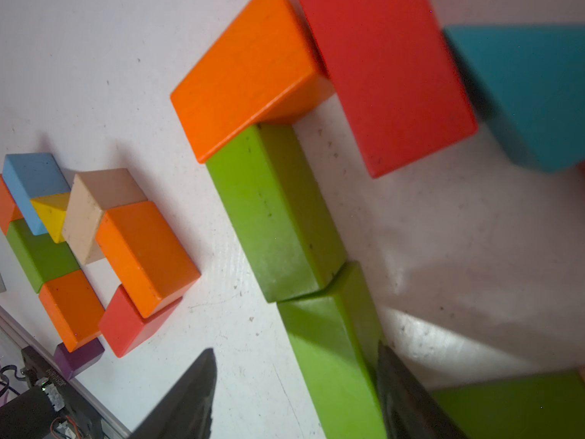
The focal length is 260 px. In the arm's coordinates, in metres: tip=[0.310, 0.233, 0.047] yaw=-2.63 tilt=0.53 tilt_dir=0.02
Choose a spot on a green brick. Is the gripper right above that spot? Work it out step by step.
Green brick: pixel (336, 367)
Where the gripper would land: (313, 343)
Error right in the picture: about 0.009 m
Error up in the picture: about -0.008 m
Picture right, in the arm's axes = (cos(yaw), sin(yaw)) = (cos(-2.63), sin(-2.63)) = (-0.872, -0.490)
Picture up, in the arm's axes = (-sin(yaw), cos(yaw)) = (0.490, -0.872)
Move = error right * picture right + error up * picture up = 0.009 * (-0.872, -0.490) + (-0.008) * (0.490, -0.872) = (-0.012, 0.003) m
Target = tip + move = (0.310, 0.233) + (-0.012, 0.003) = (0.298, 0.236) m
Length of the move = sqrt((-0.012)^2 + 0.003^2) = 0.012 m
Lined up (within 0.02 m)? 0.012 < 0.02, so yes
